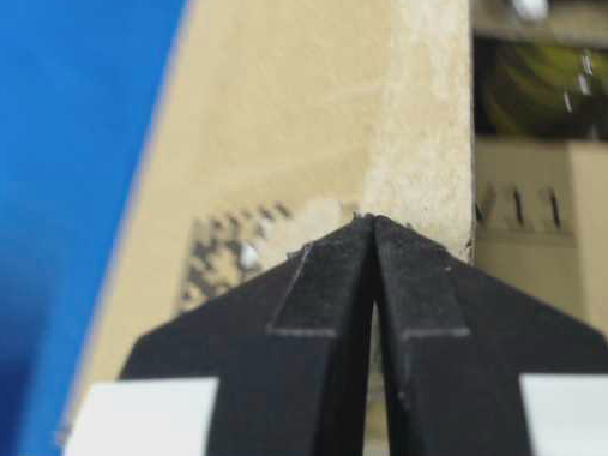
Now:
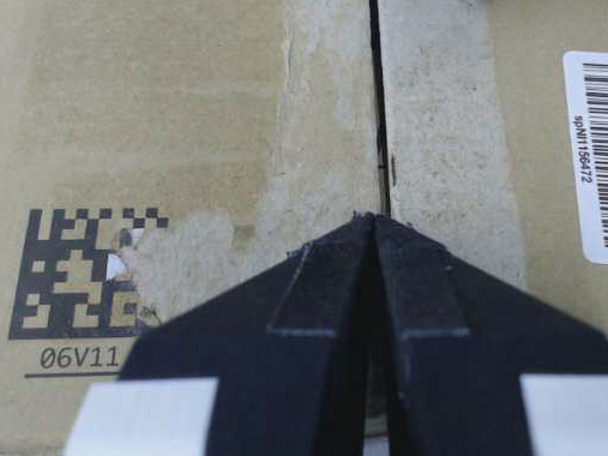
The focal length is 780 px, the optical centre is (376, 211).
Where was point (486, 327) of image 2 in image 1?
on the gripper
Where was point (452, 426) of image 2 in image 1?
on the gripper
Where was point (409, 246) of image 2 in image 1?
on the gripper
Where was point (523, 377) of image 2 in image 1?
on the gripper
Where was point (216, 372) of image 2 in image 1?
on the gripper
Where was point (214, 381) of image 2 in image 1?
on the gripper
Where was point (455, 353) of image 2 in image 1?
on the gripper
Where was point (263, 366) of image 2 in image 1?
on the gripper
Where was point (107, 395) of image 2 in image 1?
on the gripper
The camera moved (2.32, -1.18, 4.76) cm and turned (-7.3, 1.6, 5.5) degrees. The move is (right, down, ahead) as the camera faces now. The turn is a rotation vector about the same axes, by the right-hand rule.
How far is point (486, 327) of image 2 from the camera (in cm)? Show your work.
In image 1: it moves with the camera, so can't triangulate
Depth: about 9.9 cm
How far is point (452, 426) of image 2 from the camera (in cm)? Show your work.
In image 1: it moves with the camera, so can't triangulate
Depth: about 7.9 cm
